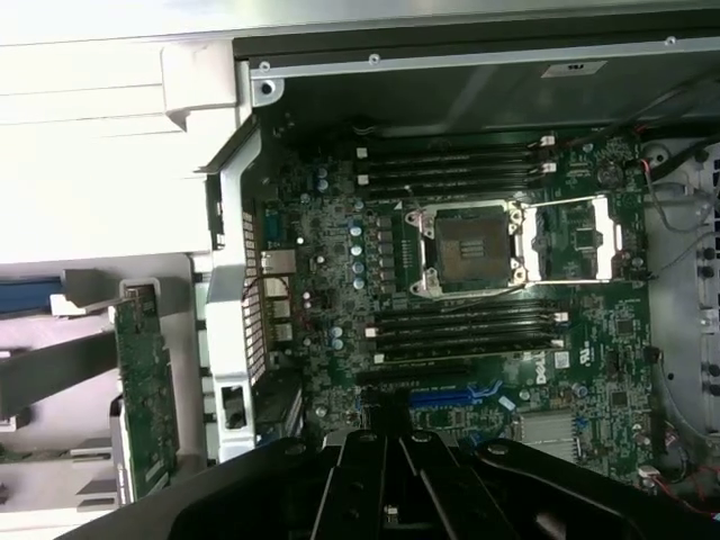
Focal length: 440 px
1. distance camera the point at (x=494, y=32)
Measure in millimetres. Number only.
201
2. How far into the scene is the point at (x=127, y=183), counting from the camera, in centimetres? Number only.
36.8
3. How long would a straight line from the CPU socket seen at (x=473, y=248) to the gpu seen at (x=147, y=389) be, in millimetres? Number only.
266
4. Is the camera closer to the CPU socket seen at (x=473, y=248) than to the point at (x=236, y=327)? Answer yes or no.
No
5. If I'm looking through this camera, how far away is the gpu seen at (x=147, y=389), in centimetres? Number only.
31.5
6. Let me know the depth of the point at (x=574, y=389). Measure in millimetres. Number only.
357
